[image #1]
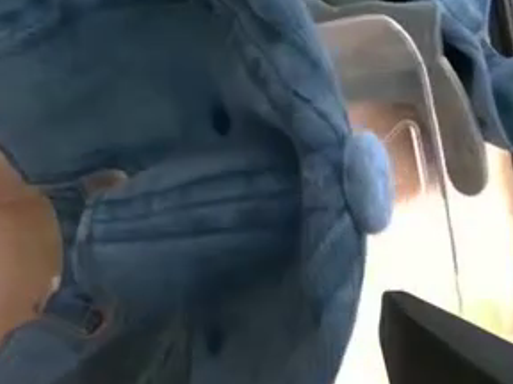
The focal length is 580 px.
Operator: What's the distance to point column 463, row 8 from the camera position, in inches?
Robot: Somewhere near 14.9 inches.
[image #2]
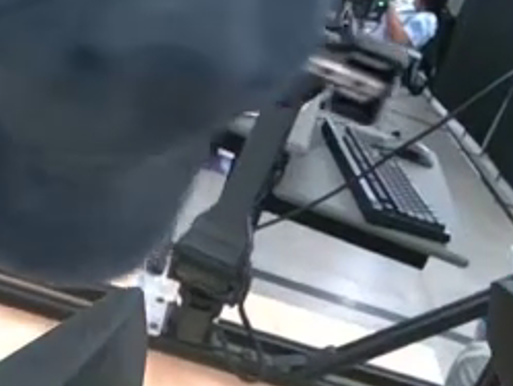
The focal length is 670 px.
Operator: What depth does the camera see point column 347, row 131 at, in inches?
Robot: 57.5 inches or so.
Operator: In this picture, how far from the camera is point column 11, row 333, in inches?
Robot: 27.6 inches from the camera.
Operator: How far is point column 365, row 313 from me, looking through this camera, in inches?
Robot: Estimated at 108.0 inches.
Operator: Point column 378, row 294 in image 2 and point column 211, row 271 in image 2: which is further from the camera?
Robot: Looks like point column 378, row 294 in image 2.
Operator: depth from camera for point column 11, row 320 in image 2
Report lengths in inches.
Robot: About 28.2 inches from the camera.
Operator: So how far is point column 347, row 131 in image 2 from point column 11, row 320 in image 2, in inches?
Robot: Estimated: 36.2 inches.
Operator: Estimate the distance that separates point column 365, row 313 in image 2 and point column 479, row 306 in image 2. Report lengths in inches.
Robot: Roughly 80.7 inches in a straight line.
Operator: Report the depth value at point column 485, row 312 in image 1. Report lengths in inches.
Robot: Point column 485, row 312 in image 1 sits about 18.7 inches away.
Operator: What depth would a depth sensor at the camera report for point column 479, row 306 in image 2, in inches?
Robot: Somewhere near 29.0 inches.
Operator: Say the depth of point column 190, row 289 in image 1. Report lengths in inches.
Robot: Maybe 4.8 inches.
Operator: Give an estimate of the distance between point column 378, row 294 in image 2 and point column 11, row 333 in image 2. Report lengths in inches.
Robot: roughly 93.3 inches
